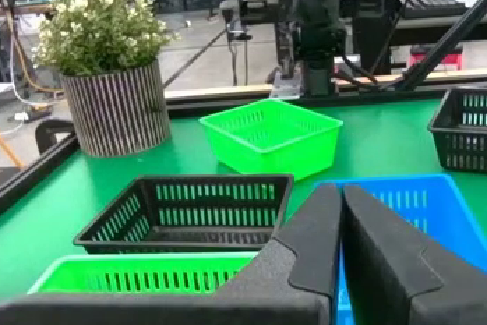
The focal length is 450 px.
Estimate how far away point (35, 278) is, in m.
0.388
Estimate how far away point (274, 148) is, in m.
0.475
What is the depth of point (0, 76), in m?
3.657
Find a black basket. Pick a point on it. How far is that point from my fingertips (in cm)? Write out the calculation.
Where the fingertips would meet: pixel (340, 209), depth ~ 11.0 cm
Black basket: pixel (187, 212), depth ~ 43.4 cm
Ahead = object depth - fingertip depth = 43.4 - 11.0 = 32.4 cm
Right of the fingertips ~ -11.6 cm
Down from the fingertips ~ 6.0 cm
Distance = sqrt(ahead**2 + right**2 + down**2) = sqrt(32.4**2 + (-11.6)**2 + 6.0**2) = 34.9 cm
